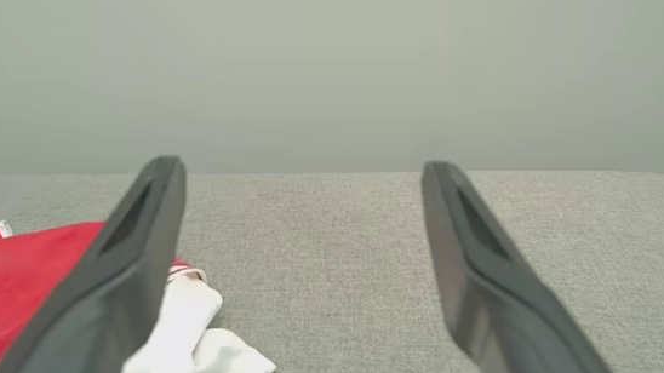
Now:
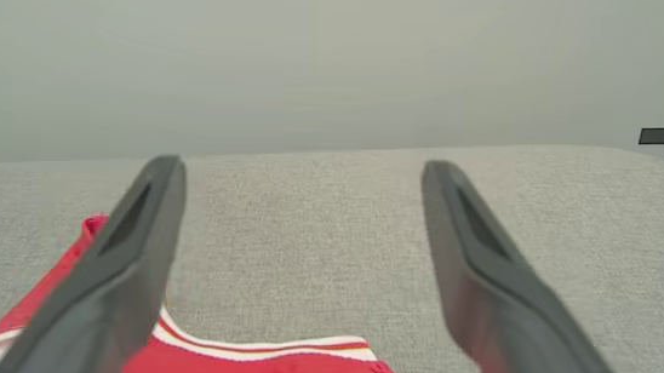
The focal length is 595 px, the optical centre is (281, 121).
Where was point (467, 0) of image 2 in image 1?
[531, 29]
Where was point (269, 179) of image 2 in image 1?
[348, 197]
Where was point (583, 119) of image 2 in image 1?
[643, 147]
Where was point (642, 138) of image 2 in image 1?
out of view
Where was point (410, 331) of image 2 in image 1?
hidden
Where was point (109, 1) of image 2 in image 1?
[181, 23]
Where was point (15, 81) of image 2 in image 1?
[85, 98]
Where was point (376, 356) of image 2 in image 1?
hidden
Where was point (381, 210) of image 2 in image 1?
hidden
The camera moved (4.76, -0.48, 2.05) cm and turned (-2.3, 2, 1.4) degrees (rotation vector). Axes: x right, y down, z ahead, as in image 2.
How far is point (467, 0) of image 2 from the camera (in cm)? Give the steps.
Same point in image 1: (531, 29)
Lens distortion: small
Corrected for the turn = (531, 29) rotated by (2.3, -2, -1.4) degrees = (506, 0)
Shift in x = 506 - 467 = 39 px
Pixels from centre = 506 - 281 = 225 px
Depth = (focal length × move right - pixels from centre × move ahead) / shift = (595 × 4.76 - 225 × 2.05) / 39 = (2832.2 - 461.25) / 39 = 2370.95 / 39 = 60.8 cm
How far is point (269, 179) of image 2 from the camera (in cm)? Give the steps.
Same point in image 1: (348, 197)
Lens distortion: small
Corrected for the turn = (348, 197) rotated by (2.3, -2, -1.4) degrees = (328, 171)
Shift in x = 328 - 269 = 59 px
Pixels from centre = 328 - 281 = 47 px
Depth = (focal length × move right - pixels from centre × move ahead) / shift = (595 × 4.76 - 47 × 2.05) / 59 = (2832.2 - 96.35) / 59 = 2735.85 / 59 = 46.4 cm
